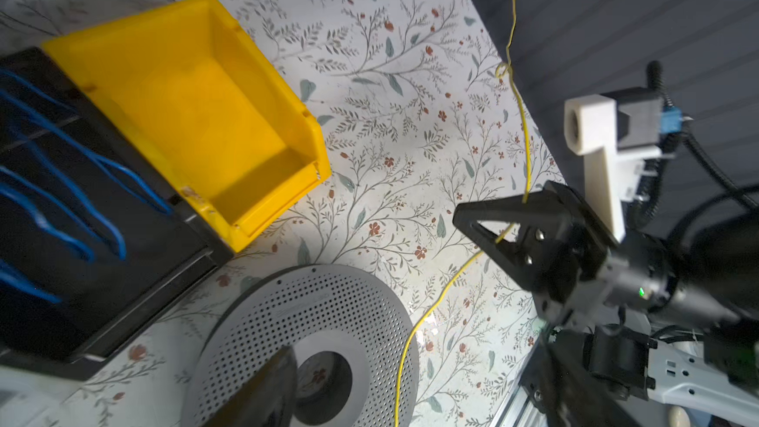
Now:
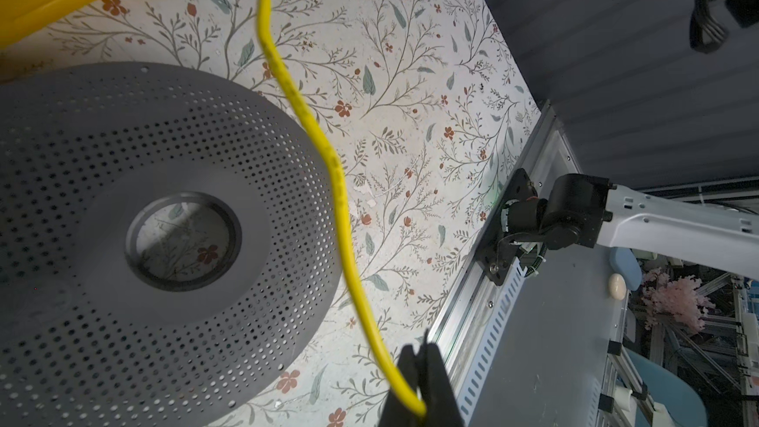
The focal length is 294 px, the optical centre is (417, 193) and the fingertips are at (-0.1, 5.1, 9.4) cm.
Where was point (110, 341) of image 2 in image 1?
out of view
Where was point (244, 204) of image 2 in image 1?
[353, 355]
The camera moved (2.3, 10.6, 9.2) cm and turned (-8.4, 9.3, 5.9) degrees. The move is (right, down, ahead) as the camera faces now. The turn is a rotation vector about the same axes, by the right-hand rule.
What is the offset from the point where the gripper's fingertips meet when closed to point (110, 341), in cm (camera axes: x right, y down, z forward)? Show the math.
Match in image 1: out of view, so can't triangulate
Depth by eye ≈ 14.8 cm
Right of the camera ≈ -15.6 cm
Down from the camera ≈ 7.0 cm
Offset = (right, down, depth) - fingertips = (-15.6, 7.0, 14.8) - (-0.1, 5.1, 9.4) = (-15.5, 1.9, 5.4) cm
Between the fingers? no
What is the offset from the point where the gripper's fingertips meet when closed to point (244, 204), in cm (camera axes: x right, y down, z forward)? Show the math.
Match in image 1: (353, 355)
Lens distortion: small, but non-square pixels can throw off triangulation
Depth by eye ≈ 19.4 cm
Right of the camera = (x - centre x) · depth / focal length = (244 - 417) · 19.4 / 294 = -11.4 cm
Down from the camera = (y - centre y) · depth / focal length = (204 - 193) · 19.4 / 294 = 0.7 cm
Offset = (right, down, depth) - fingertips = (-11.4, 0.7, 19.4) - (-0.1, 5.1, 9.4) = (-11.3, -4.4, 10.0) cm
Between the fingers? no
